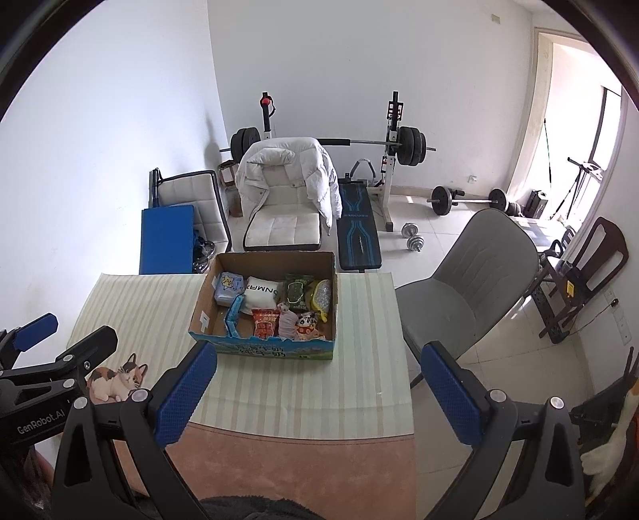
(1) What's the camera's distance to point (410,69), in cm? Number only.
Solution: 137.7
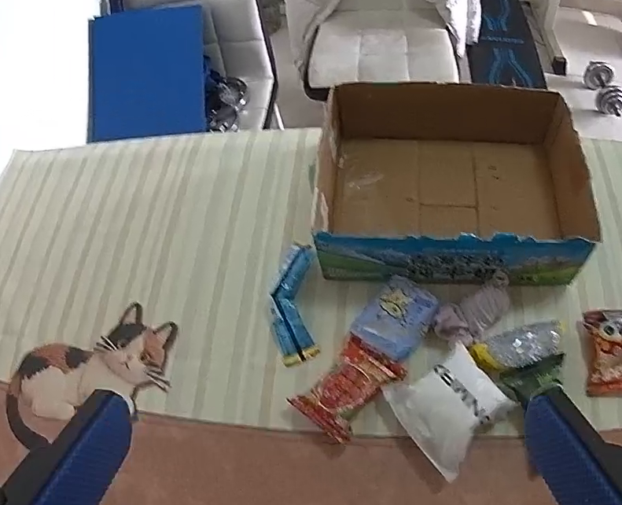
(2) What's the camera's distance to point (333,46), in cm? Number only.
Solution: 131.0
